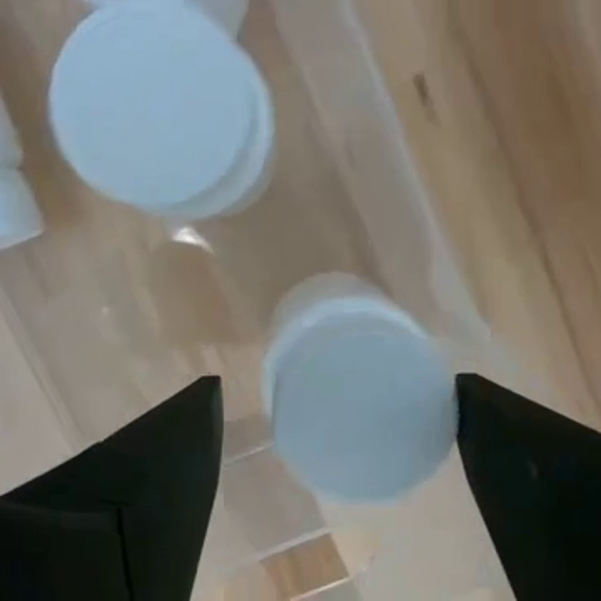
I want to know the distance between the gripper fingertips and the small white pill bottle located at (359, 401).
~0.3 in.
